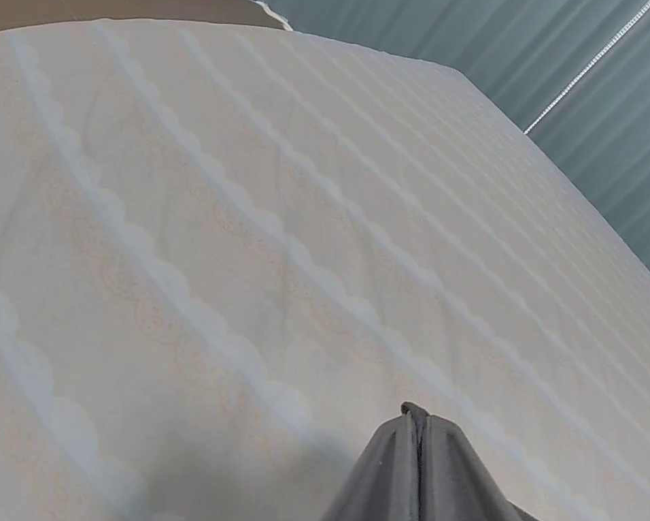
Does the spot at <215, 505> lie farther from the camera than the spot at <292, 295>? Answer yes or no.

No.

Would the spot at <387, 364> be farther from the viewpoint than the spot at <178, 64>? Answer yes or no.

No.

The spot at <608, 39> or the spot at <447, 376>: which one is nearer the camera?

spot at <447, 376>

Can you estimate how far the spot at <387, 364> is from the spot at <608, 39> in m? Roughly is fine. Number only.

1.45

